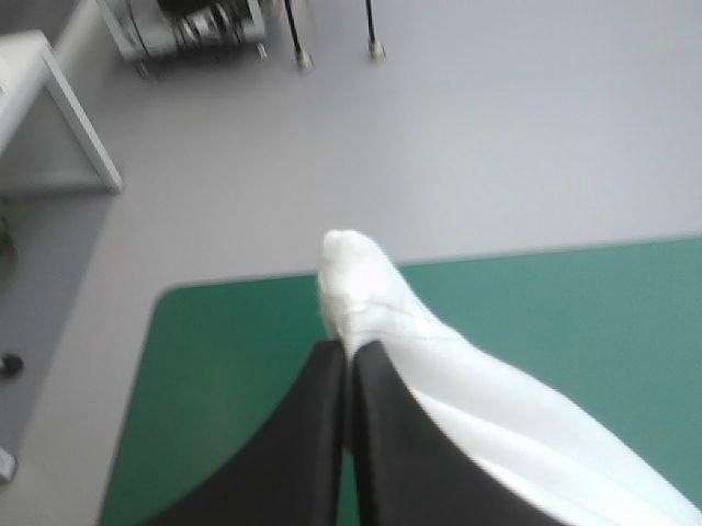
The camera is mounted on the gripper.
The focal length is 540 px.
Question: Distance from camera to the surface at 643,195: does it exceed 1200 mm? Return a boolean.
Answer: True

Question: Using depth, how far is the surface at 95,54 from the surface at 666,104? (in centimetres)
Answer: Just about 307.1 cm.

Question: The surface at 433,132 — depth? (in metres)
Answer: It's 2.389 m away.

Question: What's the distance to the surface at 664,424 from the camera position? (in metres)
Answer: Estimated at 0.549 m.

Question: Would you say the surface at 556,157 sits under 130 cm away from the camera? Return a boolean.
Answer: False

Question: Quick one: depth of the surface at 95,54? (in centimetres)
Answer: That's 330.9 cm.

